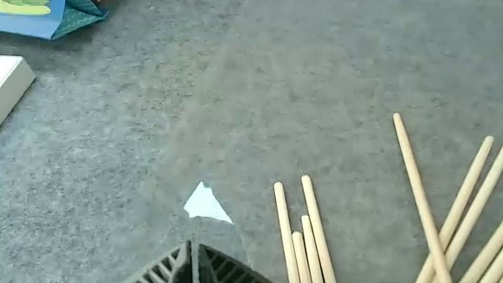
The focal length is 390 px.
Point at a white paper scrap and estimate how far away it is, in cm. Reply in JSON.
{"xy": [204, 203], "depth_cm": 25.2}
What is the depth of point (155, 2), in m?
0.403
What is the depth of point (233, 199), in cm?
25.0
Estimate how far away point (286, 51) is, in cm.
32.2
